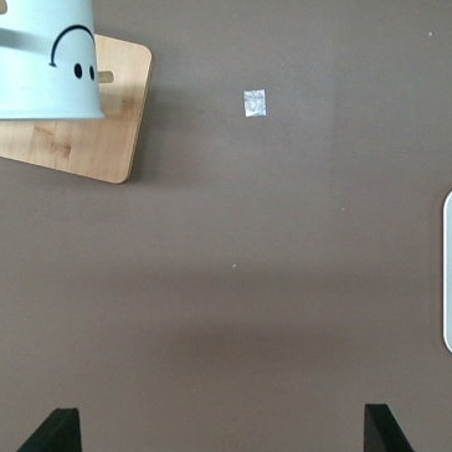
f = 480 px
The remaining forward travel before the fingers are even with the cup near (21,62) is 4.2 inches.
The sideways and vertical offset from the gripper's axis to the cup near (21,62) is 4.6 inches to the left and 5.8 inches up.
